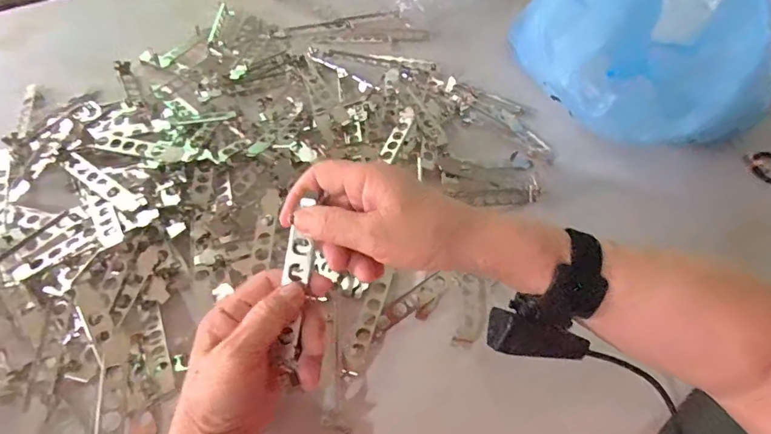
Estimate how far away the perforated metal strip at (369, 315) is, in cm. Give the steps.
Opposite edges: (385, 269), (349, 373)
Physical size: about 9.9 cm
Size in the image = sqrt((385 - 349)^2 + (373 - 269)^2) = 110 px
Focal length: about 450 px
Depth = focal length * physical size / size in the image = 450 * 9.9 / 110 = 40.5 cm
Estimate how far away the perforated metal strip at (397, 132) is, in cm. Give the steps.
Opposite edges: (412, 108), (384, 161)
Physical size: about 7.0 cm
Size in the image = sqrt((412 - 384)^2 + (161 - 108)^2) = 60 px
Depth = focal length * physical size / size in the image = 450 * 7.0 / 60 = 52.5 cm
